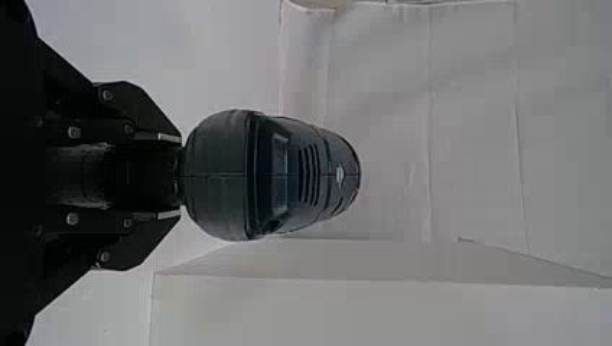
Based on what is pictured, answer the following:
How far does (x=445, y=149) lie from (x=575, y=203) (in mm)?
340

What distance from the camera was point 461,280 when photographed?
0.255 m

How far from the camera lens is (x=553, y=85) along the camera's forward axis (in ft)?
2.663

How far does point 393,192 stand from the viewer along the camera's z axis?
0.819m

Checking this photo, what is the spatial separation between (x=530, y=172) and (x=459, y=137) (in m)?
0.194

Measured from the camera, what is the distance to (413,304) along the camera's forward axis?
0.248 meters

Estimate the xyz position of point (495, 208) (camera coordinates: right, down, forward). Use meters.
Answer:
(0.486, 0.084, 0.789)

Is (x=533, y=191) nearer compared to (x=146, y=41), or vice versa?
(x=146, y=41)

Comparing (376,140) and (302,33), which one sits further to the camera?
(302,33)

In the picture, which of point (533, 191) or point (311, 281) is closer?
point (311, 281)

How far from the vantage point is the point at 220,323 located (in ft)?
0.862

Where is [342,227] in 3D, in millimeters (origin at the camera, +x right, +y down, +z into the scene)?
(99, 136, 820)

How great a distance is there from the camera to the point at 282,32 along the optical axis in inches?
35.39

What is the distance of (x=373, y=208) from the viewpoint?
2.685 feet

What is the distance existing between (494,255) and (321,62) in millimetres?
680

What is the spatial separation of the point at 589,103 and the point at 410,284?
0.893 meters

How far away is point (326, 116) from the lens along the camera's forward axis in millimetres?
861
